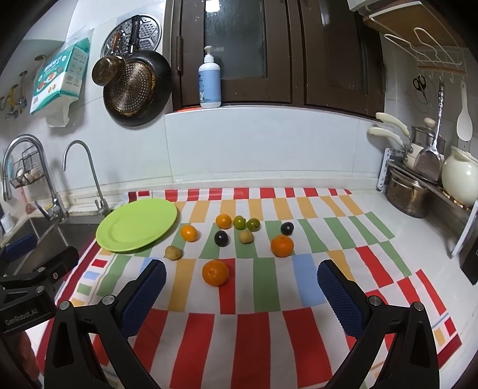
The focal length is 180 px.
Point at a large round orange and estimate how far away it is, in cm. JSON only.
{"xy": [215, 272], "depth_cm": 25.6}
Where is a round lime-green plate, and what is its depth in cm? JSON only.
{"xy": [119, 242], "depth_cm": 33.8}
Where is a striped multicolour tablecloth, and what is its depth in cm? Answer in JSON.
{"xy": [260, 329], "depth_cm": 20.0}
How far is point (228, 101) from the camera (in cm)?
49.0
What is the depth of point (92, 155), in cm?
46.0
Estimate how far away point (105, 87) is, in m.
0.328
